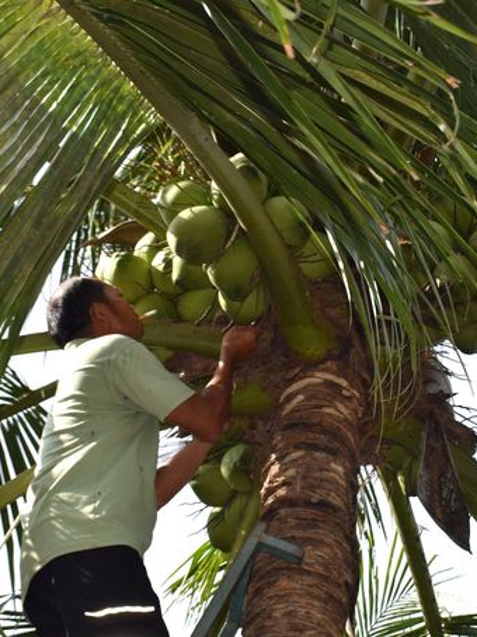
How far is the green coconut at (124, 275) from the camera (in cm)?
443.8
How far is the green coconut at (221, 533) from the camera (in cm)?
452.3
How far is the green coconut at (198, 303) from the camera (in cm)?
434.8
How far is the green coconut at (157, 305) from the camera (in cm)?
442.6
